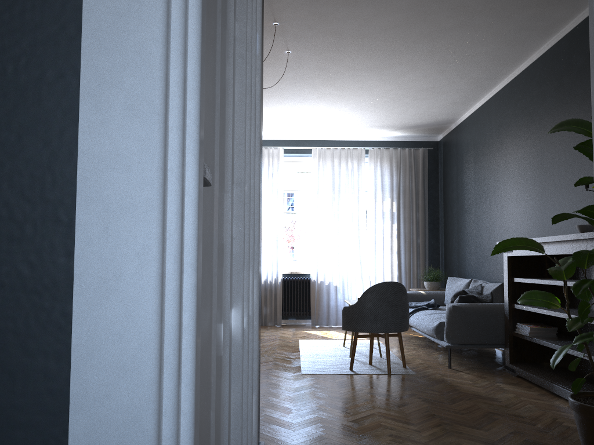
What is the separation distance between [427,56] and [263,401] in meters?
3.58

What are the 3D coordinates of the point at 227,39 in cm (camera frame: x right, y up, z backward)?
(-19, 51, -138)

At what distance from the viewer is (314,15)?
4.23 metres

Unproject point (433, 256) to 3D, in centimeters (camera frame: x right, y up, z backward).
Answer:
(217, -42, -817)

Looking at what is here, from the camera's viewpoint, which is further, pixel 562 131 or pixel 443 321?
pixel 443 321

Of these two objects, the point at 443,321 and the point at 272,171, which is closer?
the point at 443,321

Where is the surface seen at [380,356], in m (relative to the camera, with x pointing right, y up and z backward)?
(0.85, -1.29, -5.28)

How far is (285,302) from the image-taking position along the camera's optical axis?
8.11 m

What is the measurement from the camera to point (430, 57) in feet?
16.6

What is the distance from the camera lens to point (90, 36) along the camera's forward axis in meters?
0.48

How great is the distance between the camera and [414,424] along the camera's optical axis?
309 centimetres

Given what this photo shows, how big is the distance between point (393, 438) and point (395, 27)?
3.33 m

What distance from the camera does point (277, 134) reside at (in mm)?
8150

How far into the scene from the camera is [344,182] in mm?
8063

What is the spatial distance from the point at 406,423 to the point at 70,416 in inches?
117

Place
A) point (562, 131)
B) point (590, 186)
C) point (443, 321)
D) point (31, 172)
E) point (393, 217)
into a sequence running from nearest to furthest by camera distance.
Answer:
1. point (31, 172)
2. point (590, 186)
3. point (562, 131)
4. point (443, 321)
5. point (393, 217)

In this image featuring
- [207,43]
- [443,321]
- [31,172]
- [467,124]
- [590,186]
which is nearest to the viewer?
[31,172]

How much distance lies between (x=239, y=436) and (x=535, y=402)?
2933 millimetres

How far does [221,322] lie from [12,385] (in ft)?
2.75

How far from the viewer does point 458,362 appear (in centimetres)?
505

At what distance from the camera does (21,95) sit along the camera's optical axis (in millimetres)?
503

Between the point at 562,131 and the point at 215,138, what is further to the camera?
the point at 562,131

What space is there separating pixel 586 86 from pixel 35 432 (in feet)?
15.2
